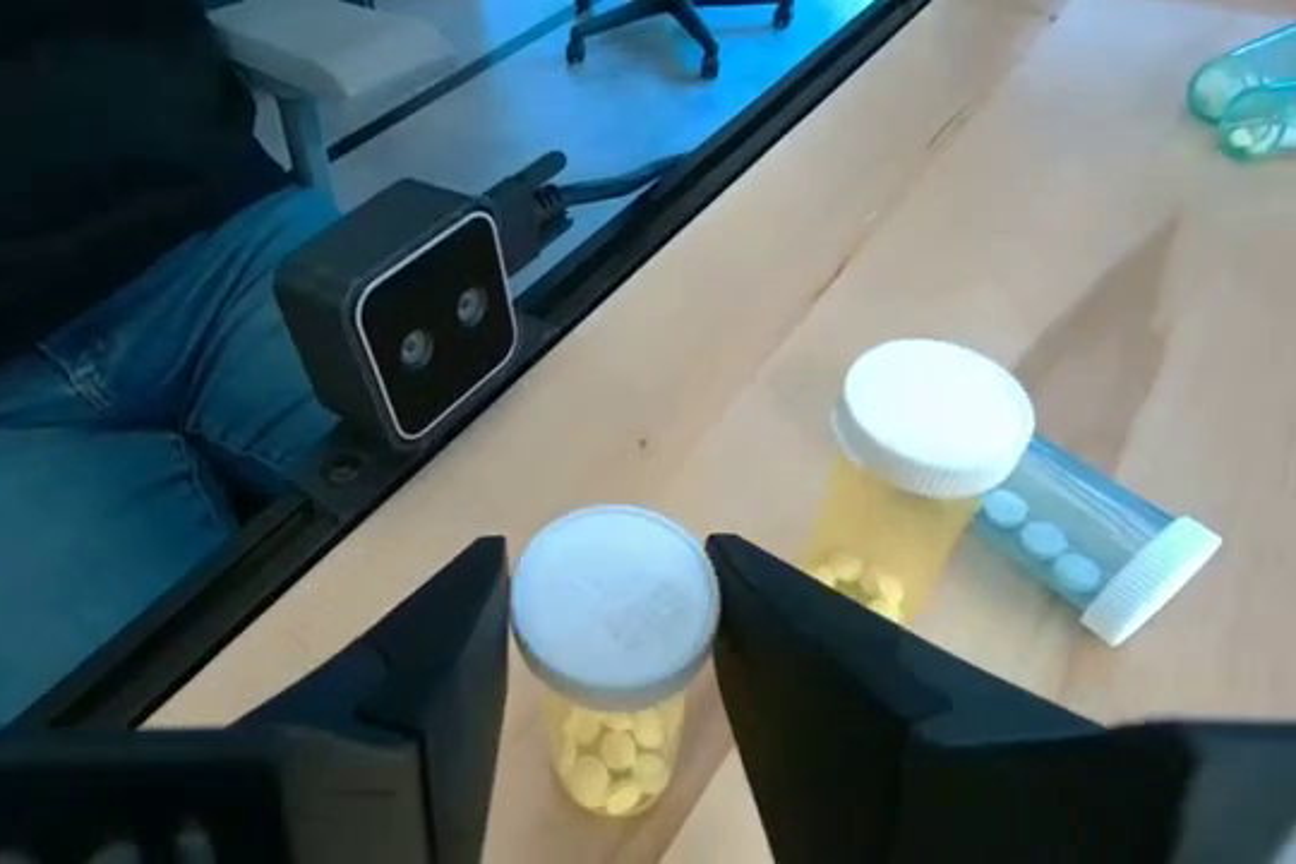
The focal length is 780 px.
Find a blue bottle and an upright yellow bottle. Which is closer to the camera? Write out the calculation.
Blue bottle: at (1083, 534), depth ≈ 14.8 cm
Upright yellow bottle: at (613, 661), depth ≈ 9.2 cm
Comparison: 9.2 < 14.8
Answer: upright yellow bottle
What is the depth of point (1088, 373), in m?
0.20
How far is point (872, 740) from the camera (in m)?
0.06
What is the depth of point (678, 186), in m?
0.27
